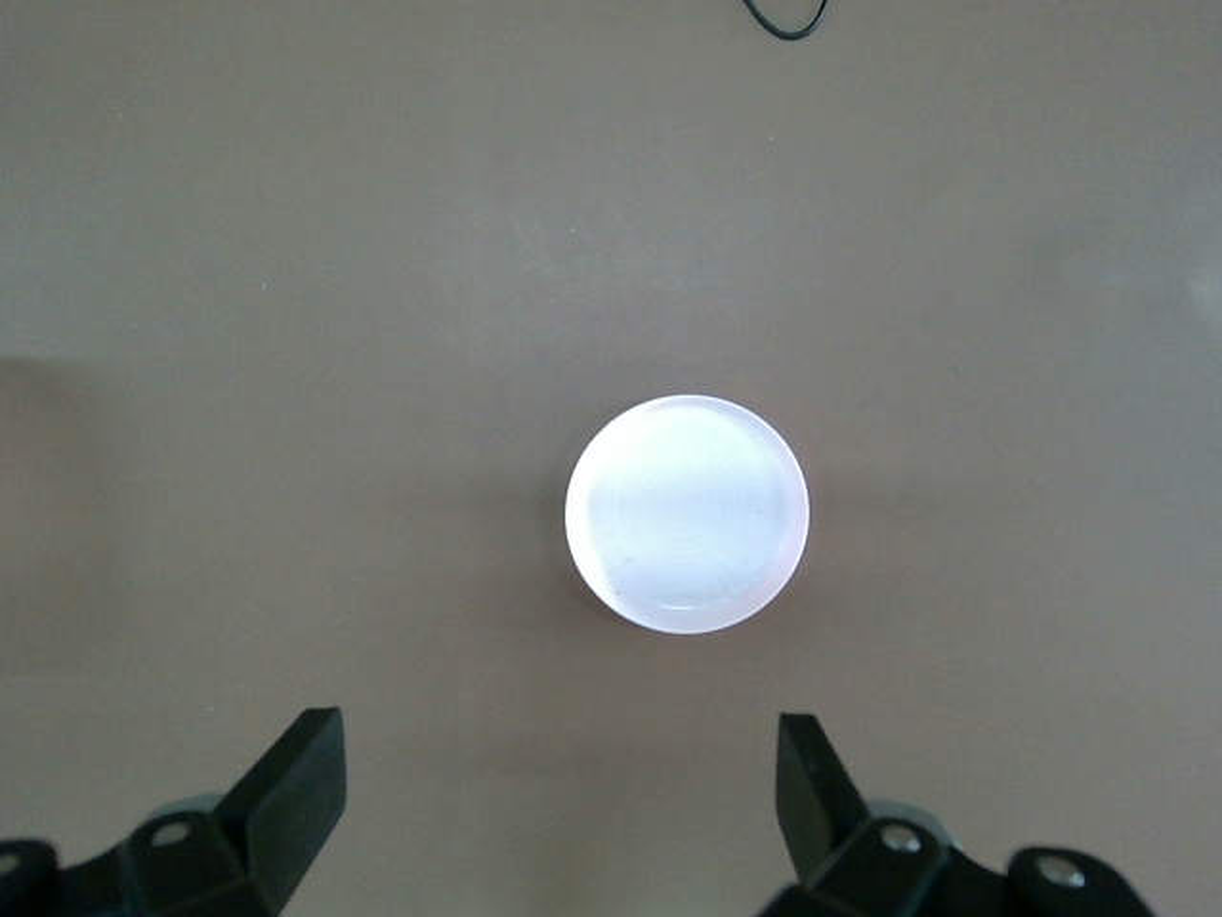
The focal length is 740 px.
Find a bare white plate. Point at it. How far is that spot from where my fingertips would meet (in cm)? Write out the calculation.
Where the fingertips would meet: at (567, 730), depth ≈ 16.4 cm
Bare white plate: at (690, 505), depth ≈ 57.5 cm
Forward = object depth - fingertip depth = 57.5 - 16.4 = 41.1 cm
Right of the fingertips ≈ 6.9 cm
Down from the fingertips ≈ -2.6 cm
Total distance = √(forward² + right² + down²) = √(41.1² + 6.9² + (-2.6)²) = 41.8 cm
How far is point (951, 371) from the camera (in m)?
0.566
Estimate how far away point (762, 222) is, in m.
0.555
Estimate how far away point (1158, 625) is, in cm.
58.8
